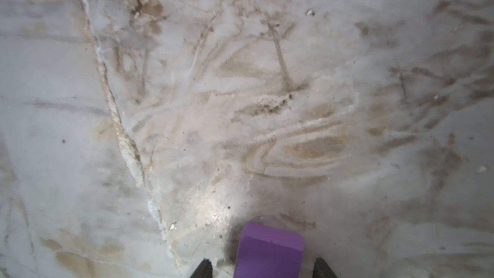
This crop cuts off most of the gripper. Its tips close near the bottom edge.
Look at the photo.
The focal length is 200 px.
Depth aside, aligning with the purple rounded-edge wooden block at <270, 249> needs a move of 0.00 m to the right and 0.01 m up.
